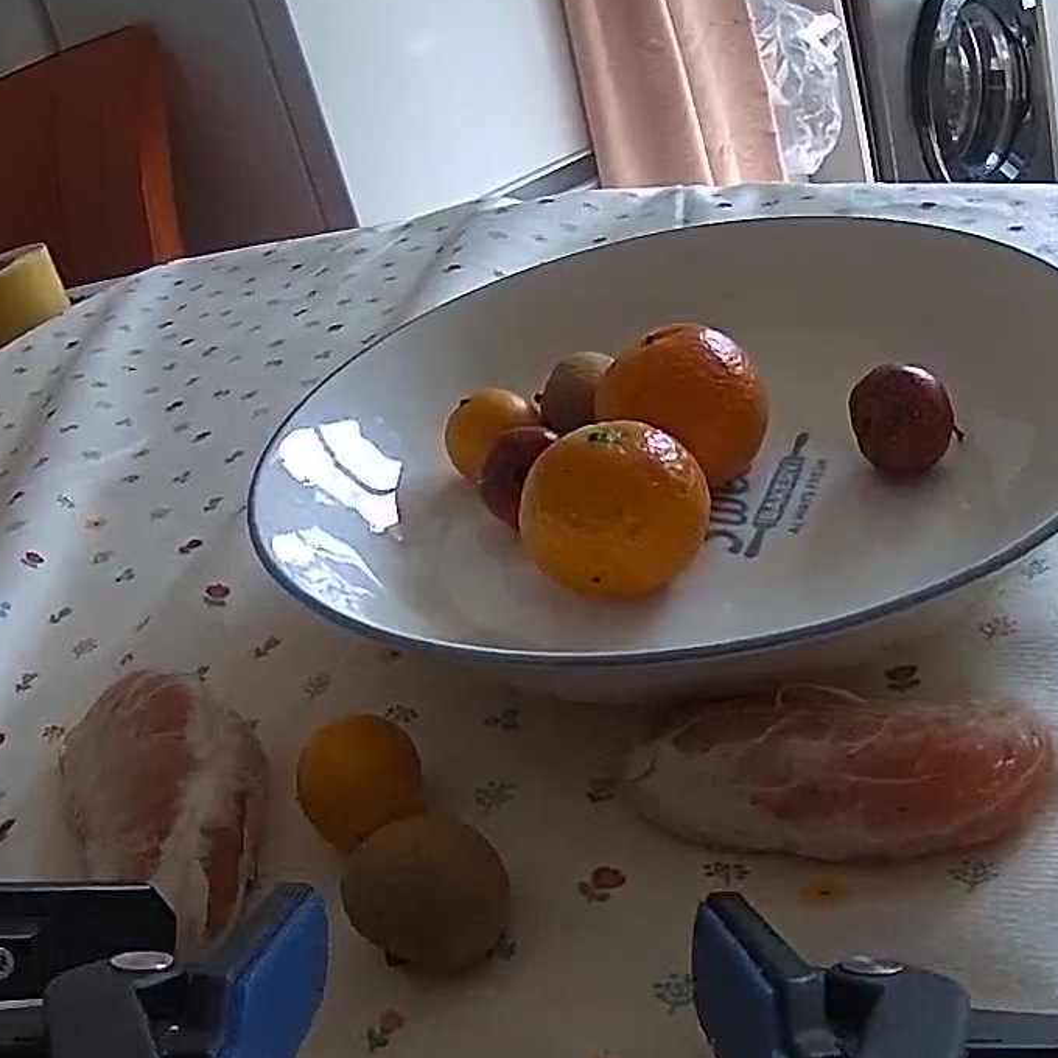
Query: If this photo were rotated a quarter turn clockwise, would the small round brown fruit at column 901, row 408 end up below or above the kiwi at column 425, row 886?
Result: below
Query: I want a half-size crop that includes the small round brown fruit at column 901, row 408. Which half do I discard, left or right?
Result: left
